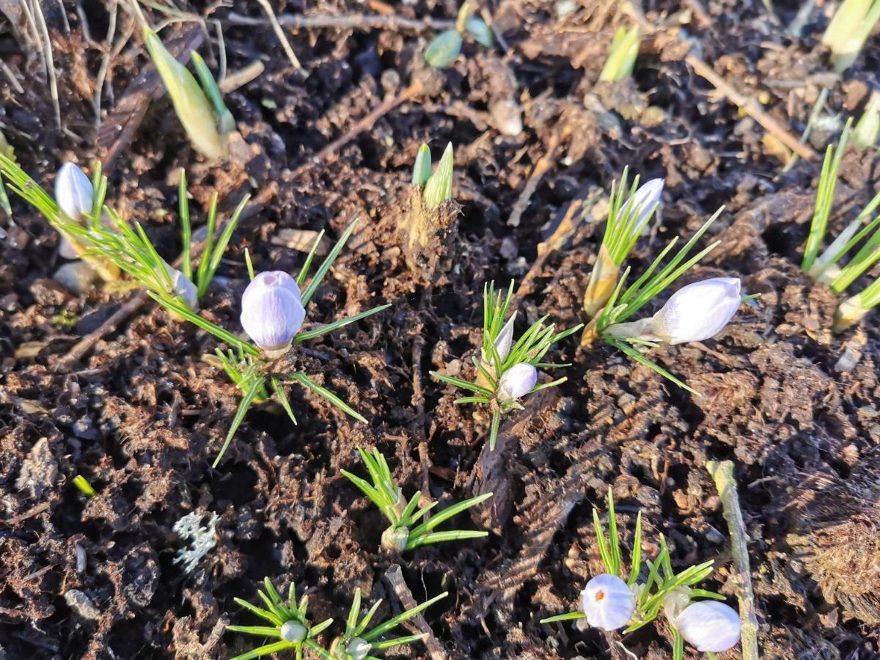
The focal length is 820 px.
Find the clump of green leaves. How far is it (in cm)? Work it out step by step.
Position in the image: (270, 368)
Edge pixels: (214, 466), (355, 220)
Apparent span = √((355 − 214)² + (466 − 220)²) = 284 px
Real span ≈ 8.9 cm
Depth = focal length × real span ÷ apparent span = 820 × 8.9 ÷ 284 = 25.7 cm
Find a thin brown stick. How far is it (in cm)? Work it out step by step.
Position in the image: (349, 22)
Edge pixels: (224, 20), (453, 23)
Apparent span = √((453 − 224)² + (23 − 20)²) = 229 px
Real span ≈ 9.3 cm
Depth = focal length × real span ÷ apparent span = 820 × 9.3 ÷ 229 = 33.3 cm
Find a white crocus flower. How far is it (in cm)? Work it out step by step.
Position in the image: (688, 314)
Edge pixels: (607, 334), (741, 295)
Apparent span = √((741 − 607)² + (334 − 295)²) = 140 px
Real span ≈ 4.3 cm
Depth = focal length × real span ÷ apparent span = 820 × 4.3 ÷ 140 = 25.2 cm
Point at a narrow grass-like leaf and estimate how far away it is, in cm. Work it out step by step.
Position in the image: (240, 415)
Edge pixels: (214, 467), (259, 378)
Apparent span = √((259 − 214)² + (467 − 378)²) = 100 px
Real span ≈ 3.0 cm
Depth = focal length × real span ÷ apparent span = 820 × 3.0 ÷ 100 = 24.6 cm
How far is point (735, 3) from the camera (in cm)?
37.2
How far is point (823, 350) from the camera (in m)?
0.283
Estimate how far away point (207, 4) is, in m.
0.319
